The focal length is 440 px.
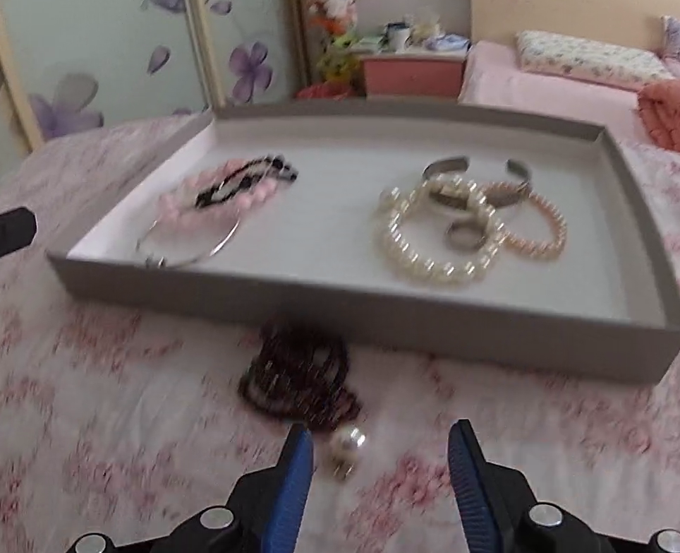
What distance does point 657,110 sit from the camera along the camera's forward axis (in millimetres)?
993

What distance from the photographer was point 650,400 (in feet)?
0.450

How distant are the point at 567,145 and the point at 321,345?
9.23 inches

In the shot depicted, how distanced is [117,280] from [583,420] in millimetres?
220

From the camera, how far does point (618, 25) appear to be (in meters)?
1.449

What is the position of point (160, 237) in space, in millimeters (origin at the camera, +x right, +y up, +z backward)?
(-114, 27, -261)

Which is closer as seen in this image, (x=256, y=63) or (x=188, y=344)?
(x=188, y=344)

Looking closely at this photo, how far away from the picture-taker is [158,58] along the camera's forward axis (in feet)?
4.035

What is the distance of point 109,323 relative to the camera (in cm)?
21.3

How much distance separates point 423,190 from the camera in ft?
0.790

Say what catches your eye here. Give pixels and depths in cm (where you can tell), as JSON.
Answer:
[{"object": "dark red beaded bracelet", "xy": [302, 378]}, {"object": "white pearl bracelet", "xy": [432, 251]}, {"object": "peach pearl bracelet", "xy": [538, 227]}, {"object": "open metal cuff", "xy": [475, 170], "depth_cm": 27.5}, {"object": "grey tray", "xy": [640, 234], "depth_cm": 18.4}, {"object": "ring", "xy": [468, 234]}]

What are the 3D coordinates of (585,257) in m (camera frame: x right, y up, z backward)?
(0.127, 0.013, -0.203)

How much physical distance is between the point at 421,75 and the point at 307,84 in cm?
74.2

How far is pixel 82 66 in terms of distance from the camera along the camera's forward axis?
3.128 feet

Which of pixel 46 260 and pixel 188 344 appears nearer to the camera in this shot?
pixel 188 344

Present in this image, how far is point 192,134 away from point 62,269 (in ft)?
0.558

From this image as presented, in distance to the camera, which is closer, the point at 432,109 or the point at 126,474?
the point at 126,474

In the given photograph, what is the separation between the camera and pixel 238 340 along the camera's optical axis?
190 mm
